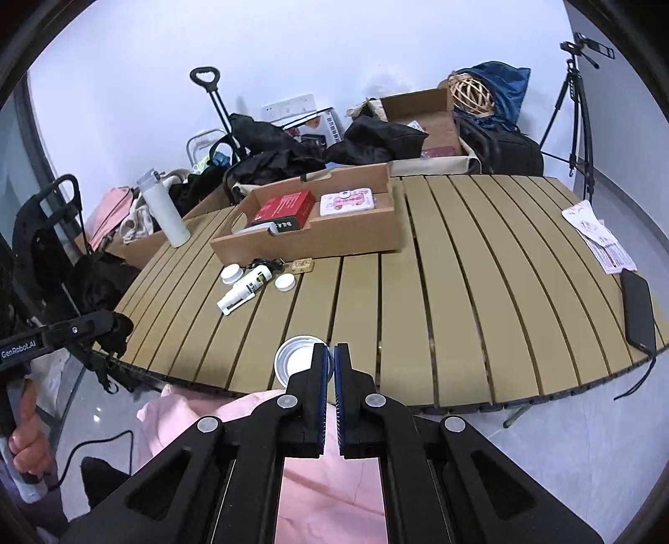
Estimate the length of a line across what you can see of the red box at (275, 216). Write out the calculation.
Actual size: about 13.5 cm
Edge pixels: (250, 223), (313, 206)
Size in the image = sqrt((313 - 250)^2 + (223 - 206)^2) = 65 px
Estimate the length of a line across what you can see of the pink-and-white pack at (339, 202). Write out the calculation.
Actual size: about 10.7 cm
Edge pixels: (319, 206), (373, 197)
Size in the image = sqrt((373 - 319)^2 + (206 - 197)^2) = 55 px
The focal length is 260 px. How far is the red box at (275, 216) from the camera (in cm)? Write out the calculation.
Distance from the camera = focal length * actual size / size in the image = 260 * 13.5 / 65 = 54.0 cm
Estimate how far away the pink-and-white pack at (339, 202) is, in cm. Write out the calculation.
Distance from the camera = focal length * actual size / size in the image = 260 * 10.7 / 55 = 50.6 cm
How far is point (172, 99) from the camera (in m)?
0.89
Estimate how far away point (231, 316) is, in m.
0.36
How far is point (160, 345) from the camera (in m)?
0.35
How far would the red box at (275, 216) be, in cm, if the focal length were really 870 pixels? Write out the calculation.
Distance from the camera = focal length * actual size / size in the image = 870 * 13.5 / 65 = 180.7 cm
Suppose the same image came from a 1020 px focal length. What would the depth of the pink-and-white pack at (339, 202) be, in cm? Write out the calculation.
Distance from the camera = focal length * actual size / size in the image = 1020 * 10.7 / 55 = 198.4 cm
